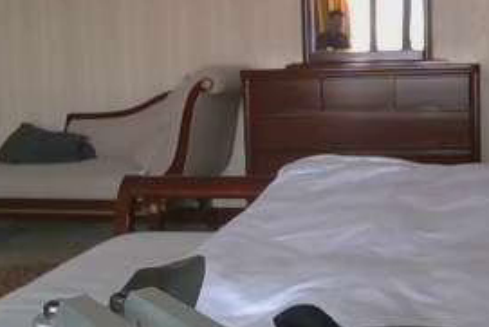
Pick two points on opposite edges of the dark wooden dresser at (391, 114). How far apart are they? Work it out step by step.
True size ≈ 108.4 cm
Endpoints: (246, 121), (478, 111)
Apparent size = √((478 - 246)² + (121 - 111)²) = 232 px
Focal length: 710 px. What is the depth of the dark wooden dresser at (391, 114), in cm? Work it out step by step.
Depth = focal length · true size / apparent size = 710 · 108.4 / 232 = 331.7 cm
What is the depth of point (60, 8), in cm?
395.7
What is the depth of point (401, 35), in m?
3.641
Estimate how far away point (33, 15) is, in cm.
398.5
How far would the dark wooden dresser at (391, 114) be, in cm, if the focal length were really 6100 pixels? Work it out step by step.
Depth = focal length · true size / apparent size = 6100 · 108.4 / 232 = 2850.2 cm
